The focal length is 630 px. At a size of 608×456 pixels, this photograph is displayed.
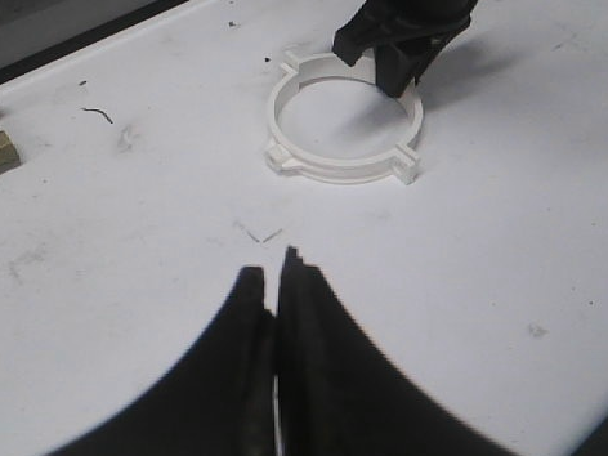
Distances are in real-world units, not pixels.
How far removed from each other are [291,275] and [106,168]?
1.279 feet

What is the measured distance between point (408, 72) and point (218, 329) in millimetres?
396

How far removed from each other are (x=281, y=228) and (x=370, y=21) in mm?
152

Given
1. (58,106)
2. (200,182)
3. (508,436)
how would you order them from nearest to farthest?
(508,436) < (200,182) < (58,106)

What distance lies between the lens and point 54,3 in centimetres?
51.8

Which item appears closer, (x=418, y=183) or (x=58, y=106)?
(x=418, y=183)

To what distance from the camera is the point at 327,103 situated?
0.512 meters

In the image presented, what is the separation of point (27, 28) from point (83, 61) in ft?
0.169

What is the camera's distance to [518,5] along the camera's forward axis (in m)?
0.584

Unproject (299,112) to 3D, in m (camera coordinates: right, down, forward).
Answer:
(-0.004, -0.093, 0.506)

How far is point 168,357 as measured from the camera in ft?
1.262

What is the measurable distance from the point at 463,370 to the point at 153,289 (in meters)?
0.196

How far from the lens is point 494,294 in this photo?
15.95 inches

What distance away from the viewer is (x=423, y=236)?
17.01 inches

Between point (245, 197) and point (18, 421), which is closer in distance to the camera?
point (18, 421)

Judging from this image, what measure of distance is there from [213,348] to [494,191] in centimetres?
39.4

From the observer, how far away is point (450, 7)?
16.08 inches

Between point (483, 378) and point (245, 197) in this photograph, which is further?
point (245, 197)

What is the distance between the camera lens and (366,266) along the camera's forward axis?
42.0 centimetres

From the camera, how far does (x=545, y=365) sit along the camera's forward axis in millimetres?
377

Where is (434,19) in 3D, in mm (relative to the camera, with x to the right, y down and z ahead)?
(88, -139, 415)

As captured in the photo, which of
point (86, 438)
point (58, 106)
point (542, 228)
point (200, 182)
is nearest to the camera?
point (86, 438)

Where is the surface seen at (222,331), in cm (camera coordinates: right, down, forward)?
(-1.2, 1.5, 9.6)
